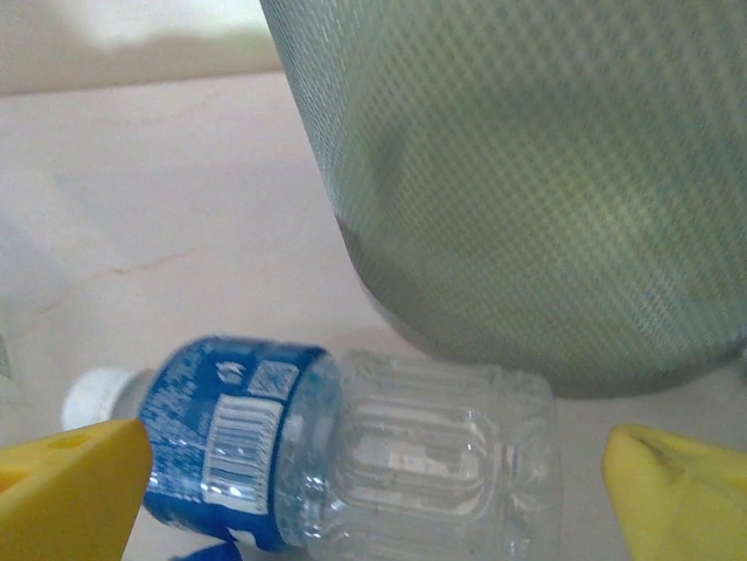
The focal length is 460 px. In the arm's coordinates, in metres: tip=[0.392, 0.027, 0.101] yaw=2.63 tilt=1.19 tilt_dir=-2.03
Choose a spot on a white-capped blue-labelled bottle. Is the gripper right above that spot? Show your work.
White-capped blue-labelled bottle: pixel (364, 456)
Going straight down, the gripper lands at: (392, 496)
Offset right in the image ~ -0.008 m
Offset up in the image ~ 0.009 m
Image right, in the arm's axes = (cos(yaw), sin(yaw)) = (cos(2.63), sin(2.63)) = (-0.872, 0.490)
Image up, in the arm's axes = (-sin(yaw), cos(yaw)) = (-0.490, -0.872)
Move = offset right * image right + offset up * image up = -0.008 * (-0.872, 0.490) + 0.009 * (-0.490, -0.872) = (0.003, -0.012) m
Goal = tip + move = (0.392, 0.027) + (0.003, -0.012) = (0.395, 0.015) m
Distance to move = sqrt(0.003**2 + (-0.012)**2) = 0.012 m
Lined up (within 0.02 m)? 0.012 < 0.02, so yes
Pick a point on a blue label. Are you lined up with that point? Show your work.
Blue label: pixel (214, 409)
Going straight down, the gripper lands at: (392, 496)
Offset right in the image ~ -0.049 m
Offset up in the image ~ 0.020 m
Image right, in the arm's axes = (cos(yaw), sin(yaw)) = (cos(2.63), sin(2.63)) = (-0.872, 0.490)
Image up, in the arm's axes = (-sin(yaw), cos(yaw)) = (-0.490, -0.872)
Move = offset right * image right + offset up * image up = -0.049 * (-0.872, 0.490) + 0.020 * (-0.490, -0.872) = (0.033, -0.041) m
Goal = tip + move = (0.392, 0.027) + (0.033, -0.041) = (0.425, -0.014) m
Distance to move = sqrt(0.033**2 + (-0.041)**2) = 0.053 m
Lined up (within 0.02 m)? 0.053 >= 0.02, so no
